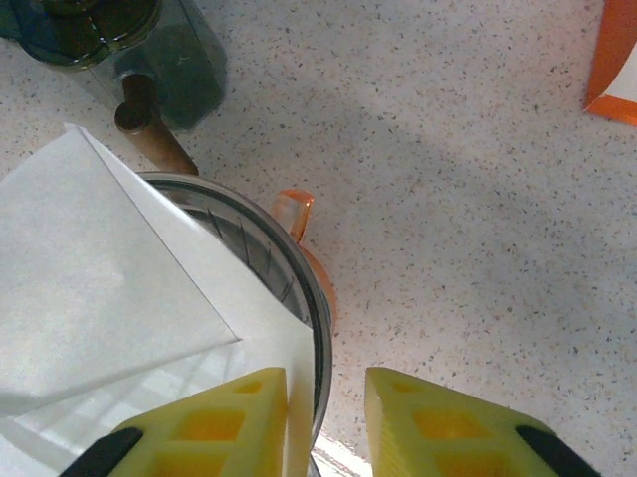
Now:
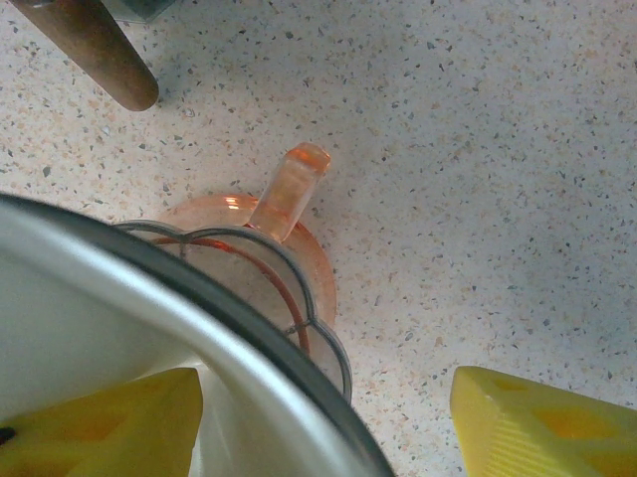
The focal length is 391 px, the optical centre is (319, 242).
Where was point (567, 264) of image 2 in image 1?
[516, 261]
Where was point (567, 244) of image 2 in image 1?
[513, 245]
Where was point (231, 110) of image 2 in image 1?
[247, 180]
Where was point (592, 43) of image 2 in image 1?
[498, 98]
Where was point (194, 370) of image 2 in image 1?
moved
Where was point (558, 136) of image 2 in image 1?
[488, 165]
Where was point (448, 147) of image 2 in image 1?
[404, 184]
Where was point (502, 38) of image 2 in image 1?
[431, 105]
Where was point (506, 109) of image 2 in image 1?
[443, 152]
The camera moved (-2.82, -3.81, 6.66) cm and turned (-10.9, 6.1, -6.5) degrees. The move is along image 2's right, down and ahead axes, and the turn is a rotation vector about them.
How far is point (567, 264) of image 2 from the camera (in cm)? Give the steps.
Same point in image 1: (516, 261)
Lens distortion: small
Without the rotation = (516, 261) rotated by (10.9, -6.1, 6.5) degrees = (468, 206)
Parallax in x = 468 - 567 = -99 px
Pixels from centre = 468 - 319 = 149 px
Depth = (focal length * move right - pixels from centre * move ahead) / parallax = (391 * (-2.82) - 149 * 6.66) / (-99) = (-1102.62 - 992.34) / (-99) = -2094.96 / (-99) = 21.2 cm
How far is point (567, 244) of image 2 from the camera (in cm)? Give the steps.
Same point in image 1: (513, 245)
Lens distortion: small
Without the rotation = (513, 245) rotated by (10.9, -6.1, 6.5) degrees = (468, 191)
Parallax in x = 468 - 567 = -99 px
Pixels from centre = 468 - 319 = 149 px
Depth = (focal length * move right - pixels from centre * move ahead) / parallax = (391 * (-2.82) - 149 * 6.66) / (-99) = (-1102.62 - 992.34) / (-99) = -2094.96 / (-99) = 21.2 cm
